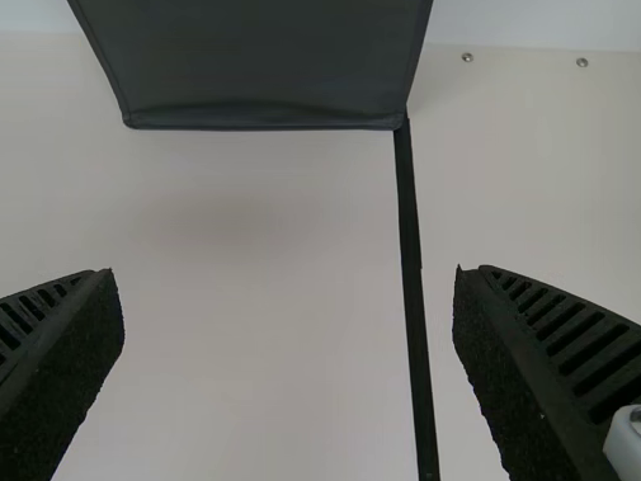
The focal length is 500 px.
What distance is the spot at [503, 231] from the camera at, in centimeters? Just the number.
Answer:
49.5
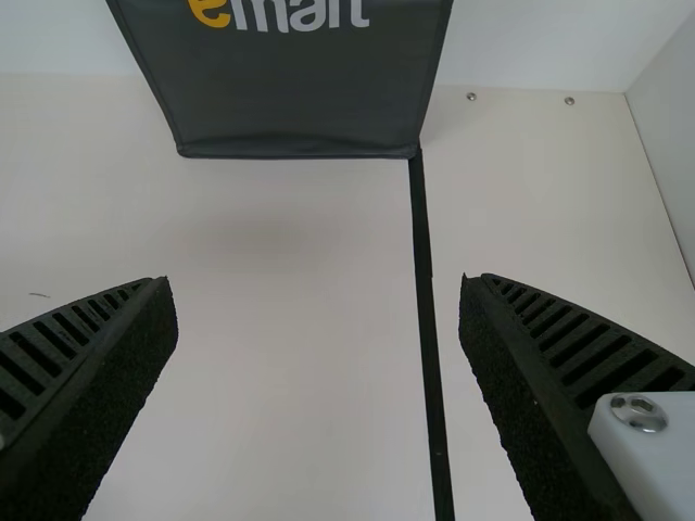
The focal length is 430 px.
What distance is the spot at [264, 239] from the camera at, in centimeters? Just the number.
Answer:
48.5
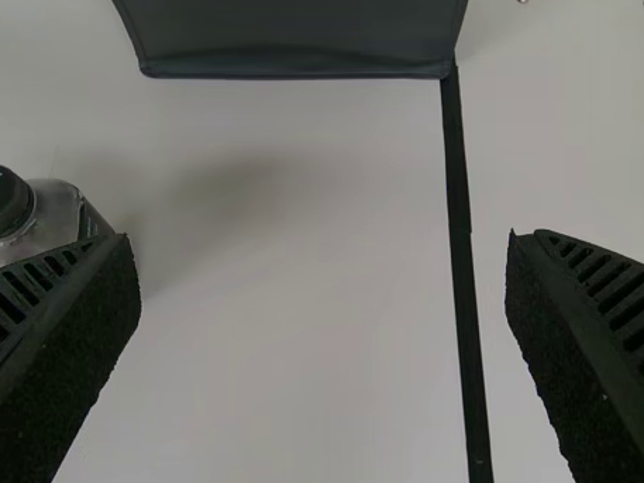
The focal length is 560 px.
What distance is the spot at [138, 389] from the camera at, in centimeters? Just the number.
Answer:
42.5
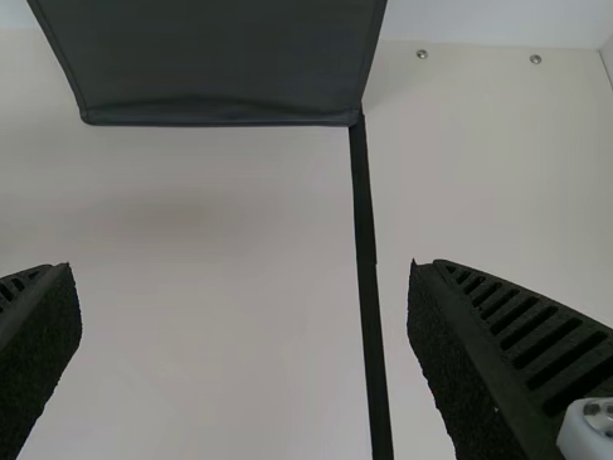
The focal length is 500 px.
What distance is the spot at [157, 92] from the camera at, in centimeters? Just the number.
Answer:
48.4
